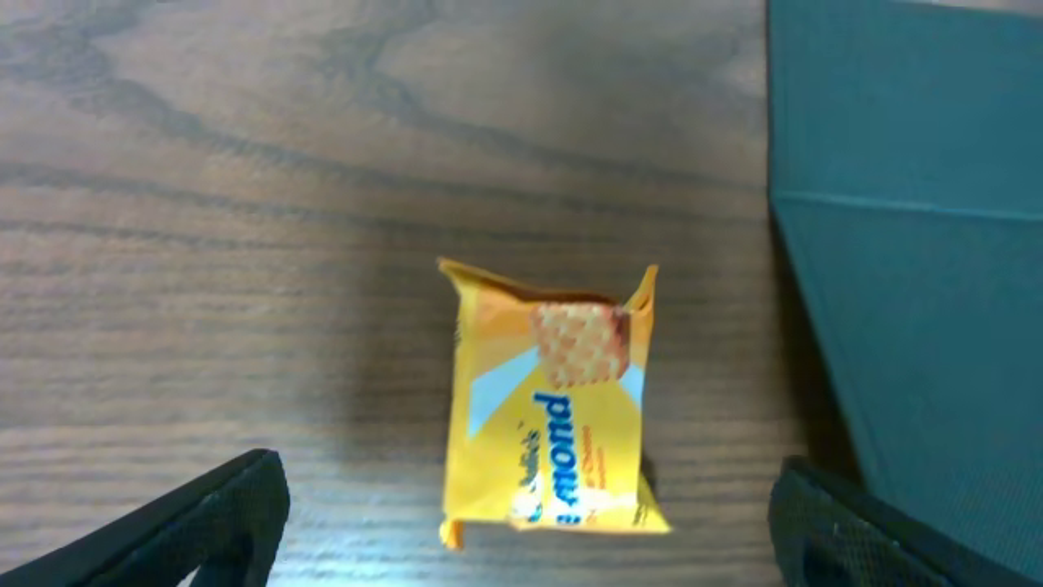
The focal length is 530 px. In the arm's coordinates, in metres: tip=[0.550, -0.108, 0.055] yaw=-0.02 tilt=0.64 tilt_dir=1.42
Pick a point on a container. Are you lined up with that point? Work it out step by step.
Container: at (913, 328)
Spot straight below the gripper: (508, 457)
Offset right in the image ~ 0.116 m
Offset up in the image ~ 0.035 m
Image right, in the arm's axes = (cos(yaw), sin(yaw)) = (cos(-0.02), sin(-0.02)) = (1.000, -0.020)
Image up, in the arm's axes = (-sin(yaw), cos(yaw)) = (0.020, 1.000)
Move = offset right * image right + offset up * image up = 0.116 * (1.000, -0.020) + 0.035 * (0.020, 1.000) = (0.117, 0.033) m
Goal = tip + move = (0.550, -0.108) + (0.117, 0.033) = (0.667, -0.075) m
Distance to move = sqrt(0.117**2 + 0.033**2) = 0.122 m
Lined up (within 0.02 m)? 0.122 >= 0.02, so no
